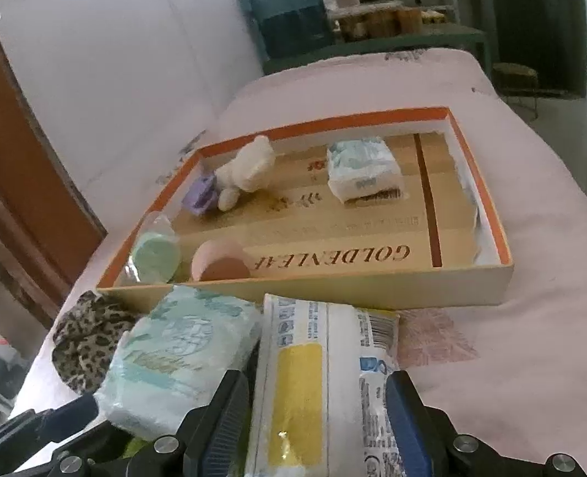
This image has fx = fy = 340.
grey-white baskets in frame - False
the point at (39,190) depth - 31.1 cm
patterned tissue pack position in the image - (363,171)
the point at (252,283) to the point at (584,272) dist - 21.3 cm
depth reading for the shallow cardboard box at (502,266) - 14.8 cm
estimated depth of the small white plush bear - 29.0 cm
